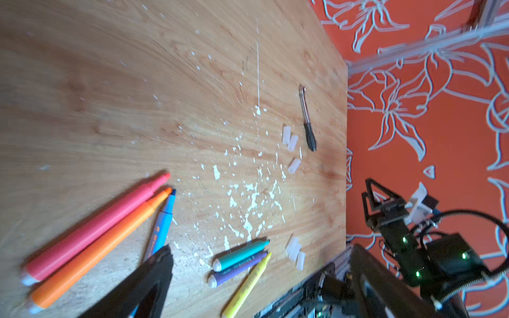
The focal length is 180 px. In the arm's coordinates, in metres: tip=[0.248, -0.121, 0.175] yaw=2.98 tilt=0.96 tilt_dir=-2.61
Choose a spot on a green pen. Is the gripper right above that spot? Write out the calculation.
Green pen: at (241, 254)
Spot straight below the gripper: (154, 212)
Offset right in the image ≈ 0.129 m
Offset up in the image ≈ -0.083 m
Image right, in the arm's axes = (cos(yaw), sin(yaw)) = (cos(2.98), sin(2.98)) = (-0.987, 0.161)
Image up, in the arm's axes = (-sin(yaw), cos(yaw)) = (-0.161, -0.987)
Move = offset right × image right + offset up × image up = 0.129 × (-0.987, 0.161) + (-0.083) × (-0.161, -0.987) = (-0.114, 0.103) m
Goal = tip + move = (0.248, -0.121) + (-0.114, 0.103) = (0.134, -0.018) m
Distance to move = √((-0.114)² + 0.103²) = 0.154 m
Lined up (within 0.02 m)? 0.154 ≥ 0.02, so no
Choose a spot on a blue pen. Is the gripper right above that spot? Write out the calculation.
Blue pen: at (161, 228)
Spot straight below the gripper: (154, 212)
Offset right in the image ≈ 0.008 m
Offset up in the image ≈ -0.018 m
Image right, in the arm's axes = (cos(yaw), sin(yaw)) = (cos(2.98), sin(2.98)) = (-0.987, 0.161)
Image up, in the arm's axes = (-sin(yaw), cos(yaw)) = (-0.161, -0.987)
Move = offset right × image right + offset up × image up = 0.008 × (-0.987, 0.161) + (-0.018) × (-0.161, -0.987) = (-0.005, 0.019) m
Goal = tip + move = (0.248, -0.121) + (-0.005, 0.019) = (0.243, -0.102) m
Distance to move = √((-0.005)² + 0.019²) = 0.01965 m
Lined up (within 0.02 m)? 0.01965 < 0.02, so yes
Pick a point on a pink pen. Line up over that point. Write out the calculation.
Pink pen: at (57, 255)
Spot straight below the gripper: (154, 212)
Offset right in the image ≈ -0.069 m
Offset up in the image ≈ -0.020 m
Image right, in the arm's axes = (cos(yaw), sin(yaw)) = (cos(2.98), sin(2.98)) = (-0.987, 0.161)
Image up, in the arm's axes = (-sin(yaw), cos(yaw)) = (-0.161, -0.987)
Move = offset right × image right + offset up × image up = -0.069 × (-0.987, 0.161) + (-0.020) × (-0.161, -0.987) = (0.071, 0.009) m
Goal = tip + move = (0.248, -0.121) + (0.071, 0.009) = (0.319, -0.112) m
Distance to move = √(0.071² + 0.009²) = 0.072 m
Lined up already (within 0.02 m)? 0.072 ≥ 0.02, so no
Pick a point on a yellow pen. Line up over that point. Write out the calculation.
Yellow pen: at (237, 300)
Spot straight below the gripper: (154, 212)
Offset right in the image ≈ 0.124 m
Offset up in the image ≈ -0.148 m
Image right, in the arm's axes = (cos(yaw), sin(yaw)) = (cos(2.98), sin(2.98)) = (-0.987, 0.161)
Image up, in the arm's axes = (-sin(yaw), cos(yaw)) = (-0.161, -0.987)
Move = offset right × image right + offset up × image up = 0.124 × (-0.987, 0.161) + (-0.148) × (-0.161, -0.987) = (-0.099, 0.166) m
Goal = tip + move = (0.248, -0.121) + (-0.099, 0.166) = (0.149, 0.045) m
Distance to move = √((-0.099)² + 0.166²) = 0.193 m
Lined up already (within 0.02 m)? 0.193 ≥ 0.02, so no
